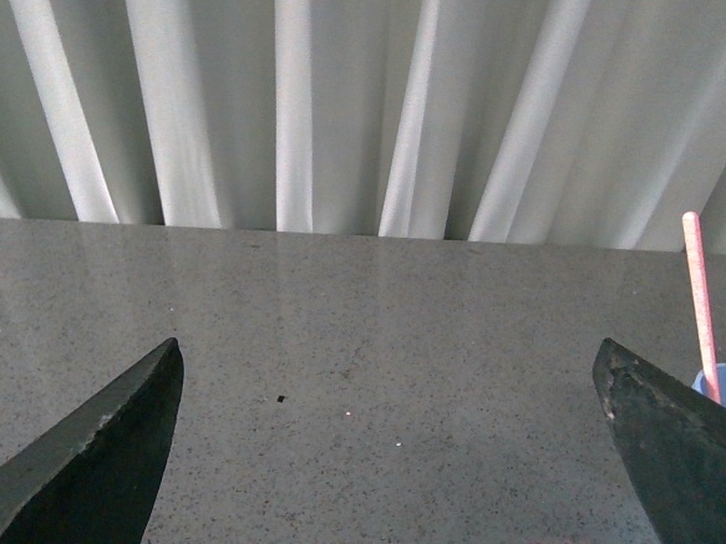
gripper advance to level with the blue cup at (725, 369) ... 16.6 centimeters
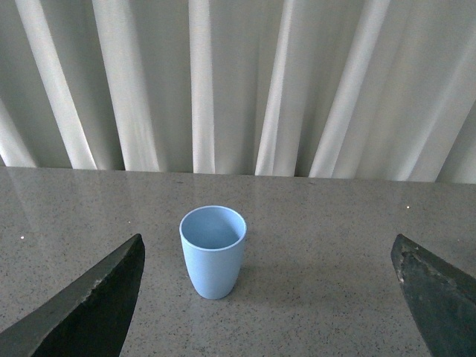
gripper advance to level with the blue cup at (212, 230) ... 23.3 centimeters
